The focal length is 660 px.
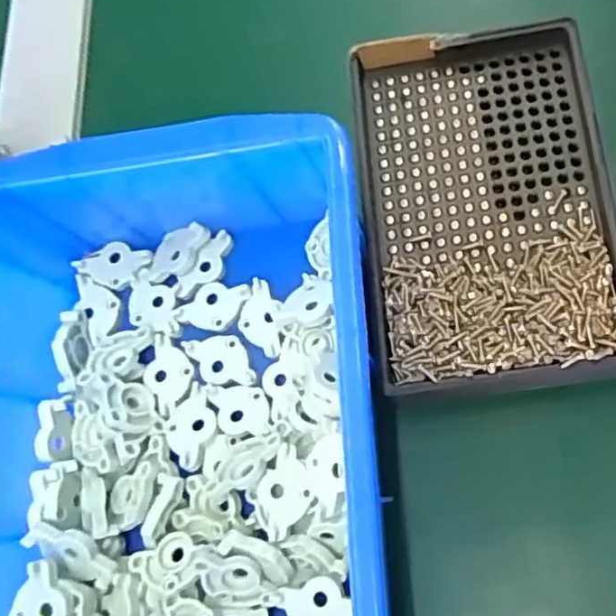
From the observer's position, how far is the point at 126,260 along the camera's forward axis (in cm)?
28.4

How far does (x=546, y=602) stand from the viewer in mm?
214

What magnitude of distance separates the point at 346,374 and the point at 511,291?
7.3 centimetres

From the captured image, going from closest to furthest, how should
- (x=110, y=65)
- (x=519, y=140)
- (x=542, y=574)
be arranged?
(x=542, y=574) → (x=519, y=140) → (x=110, y=65)

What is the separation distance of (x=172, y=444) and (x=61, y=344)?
5.5cm

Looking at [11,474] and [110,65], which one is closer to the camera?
[11,474]

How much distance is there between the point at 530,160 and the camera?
0.241 metres

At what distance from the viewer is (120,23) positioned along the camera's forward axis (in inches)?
20.68

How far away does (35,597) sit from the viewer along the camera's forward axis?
228mm

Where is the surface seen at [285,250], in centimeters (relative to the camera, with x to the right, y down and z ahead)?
(-0.8, -2.3, 27.1)

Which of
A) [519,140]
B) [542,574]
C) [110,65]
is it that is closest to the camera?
[542,574]

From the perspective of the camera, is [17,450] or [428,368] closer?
[428,368]

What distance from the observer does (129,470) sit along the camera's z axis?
254 mm

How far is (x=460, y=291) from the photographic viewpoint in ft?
0.752

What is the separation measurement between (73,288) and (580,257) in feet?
0.649

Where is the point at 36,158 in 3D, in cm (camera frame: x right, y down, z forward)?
(-9.0, -5.1, 24.6)

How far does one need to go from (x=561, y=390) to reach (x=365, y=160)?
0.387ft

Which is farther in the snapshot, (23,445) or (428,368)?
(23,445)

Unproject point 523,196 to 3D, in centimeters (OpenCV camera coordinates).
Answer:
(8.1, -4.2, 23.8)

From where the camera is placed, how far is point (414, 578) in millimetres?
224

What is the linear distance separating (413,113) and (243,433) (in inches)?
5.51

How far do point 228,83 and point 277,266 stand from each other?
33.4cm

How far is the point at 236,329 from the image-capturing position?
0.263 meters
